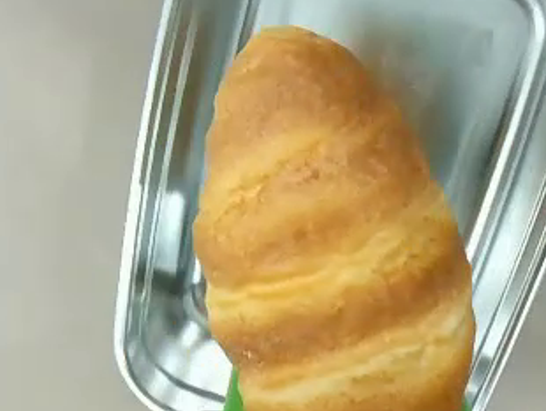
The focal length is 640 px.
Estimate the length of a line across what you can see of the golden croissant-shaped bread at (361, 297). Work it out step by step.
Physical size ≈ 4.7 cm
Edge pixels: (212, 326), (468, 277)
Size in the image = √((468 − 212)² + (326 − 277)²) = 261 px
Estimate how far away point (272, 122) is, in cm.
10.3
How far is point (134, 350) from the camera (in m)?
0.216
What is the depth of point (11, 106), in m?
0.243
